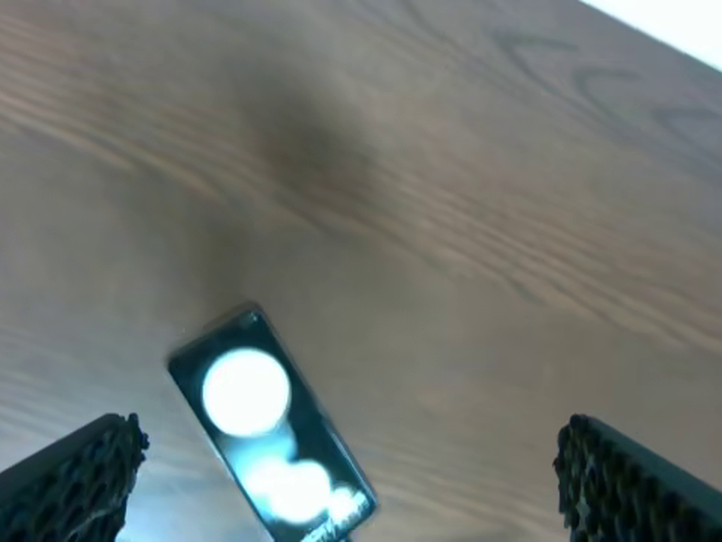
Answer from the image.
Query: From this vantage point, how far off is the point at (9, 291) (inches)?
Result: approximately 11.7 inches
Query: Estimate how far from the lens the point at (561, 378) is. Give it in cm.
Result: approximately 41.3 centimeters
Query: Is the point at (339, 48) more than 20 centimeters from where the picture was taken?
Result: yes
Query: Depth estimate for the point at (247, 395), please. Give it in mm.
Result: approximately 322 millimeters
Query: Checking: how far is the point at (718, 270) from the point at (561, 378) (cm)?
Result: approximately 23.7 centimeters
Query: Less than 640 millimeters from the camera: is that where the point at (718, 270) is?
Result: yes
